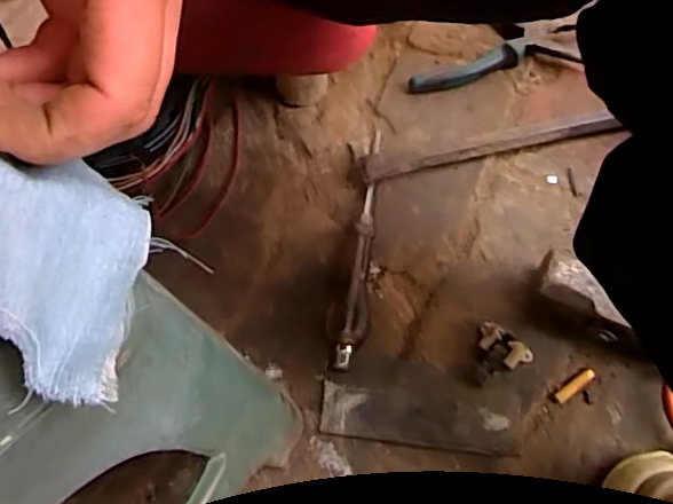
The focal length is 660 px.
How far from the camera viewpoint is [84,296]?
0.190 meters

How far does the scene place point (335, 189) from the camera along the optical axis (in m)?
0.556

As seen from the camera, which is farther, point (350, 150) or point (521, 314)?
point (350, 150)

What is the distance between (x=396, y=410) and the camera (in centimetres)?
46.7

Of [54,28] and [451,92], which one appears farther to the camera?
[451,92]

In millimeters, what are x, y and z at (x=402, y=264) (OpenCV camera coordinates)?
(53, 10, 526)

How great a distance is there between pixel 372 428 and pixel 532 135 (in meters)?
0.270

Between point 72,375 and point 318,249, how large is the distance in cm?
36.3

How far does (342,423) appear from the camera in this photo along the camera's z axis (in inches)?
18.23

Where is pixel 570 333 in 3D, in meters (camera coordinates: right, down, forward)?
(0.174, 0.061, 0.488)

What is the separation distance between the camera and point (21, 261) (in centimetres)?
16.8

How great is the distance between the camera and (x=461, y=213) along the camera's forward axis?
53.6cm

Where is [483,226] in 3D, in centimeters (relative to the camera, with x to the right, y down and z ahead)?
(11.7, -2.1, 52.5)

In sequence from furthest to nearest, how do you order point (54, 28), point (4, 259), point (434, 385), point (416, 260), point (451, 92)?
point (451, 92) → point (416, 260) → point (434, 385) → point (54, 28) → point (4, 259)

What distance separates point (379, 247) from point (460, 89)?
0.169 metres

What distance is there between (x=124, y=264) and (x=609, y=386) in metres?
0.383

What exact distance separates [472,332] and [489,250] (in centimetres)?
7.0

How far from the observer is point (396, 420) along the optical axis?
464mm

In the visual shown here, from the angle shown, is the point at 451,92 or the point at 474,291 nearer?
the point at 474,291

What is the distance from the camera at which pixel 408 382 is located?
475 mm

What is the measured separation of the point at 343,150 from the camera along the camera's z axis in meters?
0.566

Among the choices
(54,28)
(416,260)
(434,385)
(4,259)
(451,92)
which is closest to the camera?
(4,259)

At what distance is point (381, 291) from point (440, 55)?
234 mm
